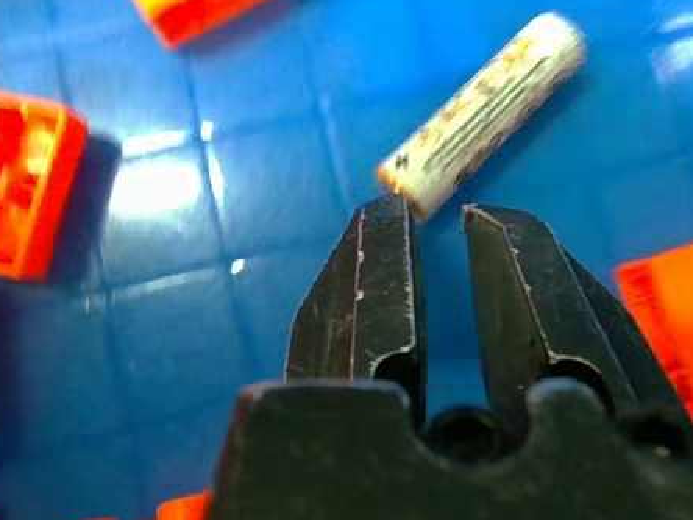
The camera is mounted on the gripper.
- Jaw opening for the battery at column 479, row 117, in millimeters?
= 13
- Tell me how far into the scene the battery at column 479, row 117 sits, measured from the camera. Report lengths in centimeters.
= 11
